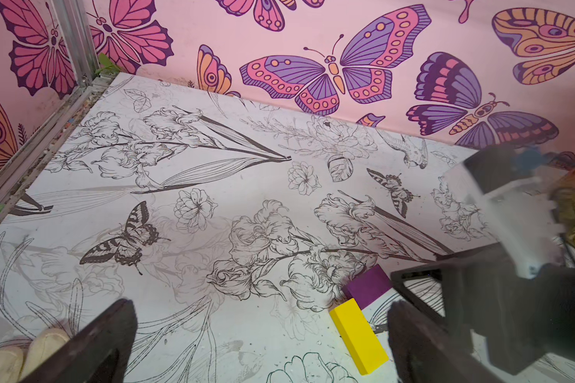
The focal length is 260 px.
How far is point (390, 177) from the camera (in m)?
0.466
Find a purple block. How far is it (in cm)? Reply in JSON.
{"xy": [366, 287], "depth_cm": 31.2}
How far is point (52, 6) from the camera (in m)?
0.423
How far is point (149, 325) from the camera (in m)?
0.256
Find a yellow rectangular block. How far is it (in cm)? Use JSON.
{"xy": [369, 354], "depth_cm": 26.6}
